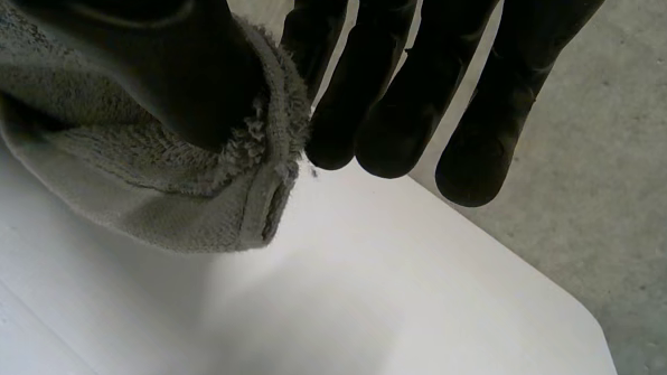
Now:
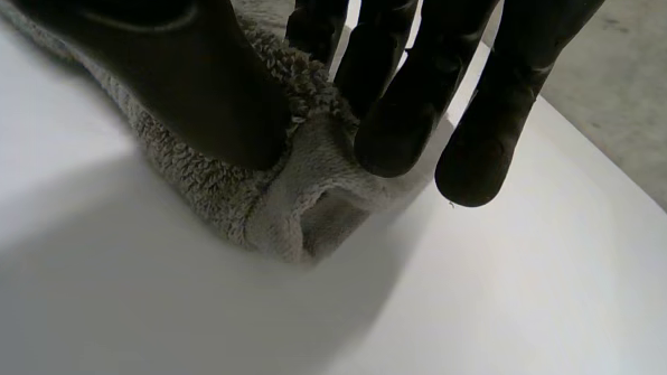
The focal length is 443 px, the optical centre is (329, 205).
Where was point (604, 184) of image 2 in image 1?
[521, 294]
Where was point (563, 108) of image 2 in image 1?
[481, 223]
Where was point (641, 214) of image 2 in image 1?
[558, 315]
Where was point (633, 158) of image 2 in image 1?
[548, 261]
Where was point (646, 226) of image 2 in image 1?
[563, 327]
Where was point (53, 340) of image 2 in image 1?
out of view
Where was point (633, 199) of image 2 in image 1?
[550, 302]
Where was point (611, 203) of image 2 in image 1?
[527, 312]
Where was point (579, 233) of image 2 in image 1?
[494, 353]
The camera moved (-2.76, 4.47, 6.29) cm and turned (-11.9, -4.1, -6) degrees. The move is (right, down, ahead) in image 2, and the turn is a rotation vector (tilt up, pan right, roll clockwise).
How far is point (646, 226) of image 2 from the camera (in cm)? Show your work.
Match in image 1: (563, 327)
Lens distortion: small
Without the rotation = (563, 327) rotated by (11.9, 4.1, 6) degrees = (585, 260)
Disparity in x = 585 - 646 = -61 px
Pixels from centre = 585 - 329 = 256 px
Depth = (focal length · move right - pixels from centre · move ahead) / disparity = (443 · (-2.76) - 256 · 6.29) / (-61) = (-1222.68 - 1610.24) / (-61) = -2832.92 / (-61) = 46.4 cm
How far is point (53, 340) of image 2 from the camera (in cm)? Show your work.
Match in image 1: out of view, so can't triangulate
Estimated depth ≈ 13.2 cm
